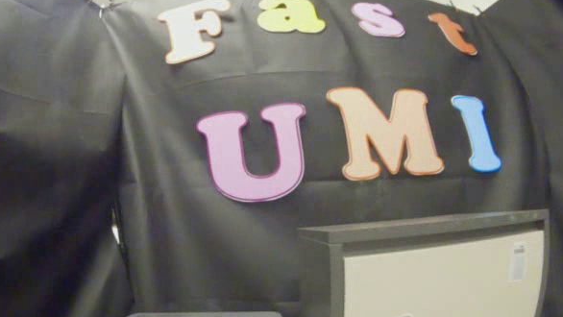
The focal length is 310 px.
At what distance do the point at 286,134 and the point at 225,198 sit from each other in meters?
0.12

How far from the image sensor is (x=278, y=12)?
0.43 m

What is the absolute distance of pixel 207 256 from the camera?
0.35m

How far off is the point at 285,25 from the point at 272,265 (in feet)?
1.24

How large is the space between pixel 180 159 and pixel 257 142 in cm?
10.0

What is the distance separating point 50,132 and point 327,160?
36.5 centimetres

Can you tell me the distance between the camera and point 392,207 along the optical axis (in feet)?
1.23

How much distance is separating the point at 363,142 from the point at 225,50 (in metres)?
0.23

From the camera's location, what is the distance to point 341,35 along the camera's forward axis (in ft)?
1.39

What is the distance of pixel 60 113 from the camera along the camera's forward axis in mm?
359

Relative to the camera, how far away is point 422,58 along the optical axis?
42.1 cm

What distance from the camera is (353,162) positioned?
1.257 feet

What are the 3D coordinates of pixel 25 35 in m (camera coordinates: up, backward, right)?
(0.279, -0.358, -0.378)

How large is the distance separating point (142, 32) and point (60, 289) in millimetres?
450

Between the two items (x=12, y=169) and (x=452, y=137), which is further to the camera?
(x=452, y=137)

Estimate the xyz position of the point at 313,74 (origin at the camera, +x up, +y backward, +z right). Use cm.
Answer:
(13.0, -40.9, 4.8)

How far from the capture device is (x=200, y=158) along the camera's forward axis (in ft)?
1.27

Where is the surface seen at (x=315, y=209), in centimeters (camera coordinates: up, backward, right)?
(-6.8, -37.3, 4.2)

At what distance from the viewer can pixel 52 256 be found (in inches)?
11.84

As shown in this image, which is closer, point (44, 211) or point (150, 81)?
point (44, 211)
